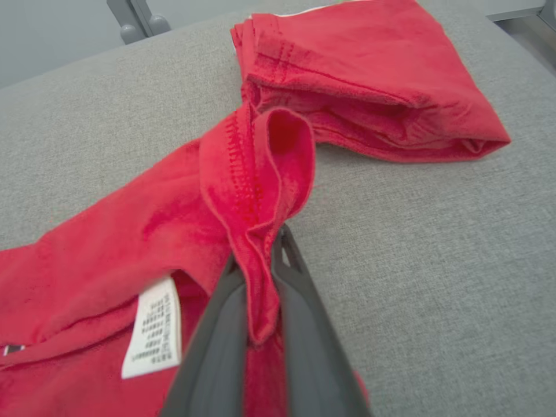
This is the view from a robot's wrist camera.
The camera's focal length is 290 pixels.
the spot at pixel (392, 264) compared to the spot at pixel (210, 51), nearer: the spot at pixel (392, 264)
camera proximity the spot at pixel (21, 106) vs the spot at pixel (343, 231): the spot at pixel (343, 231)
viewer distance to the spot at pixel (480, 397): 0.14 m
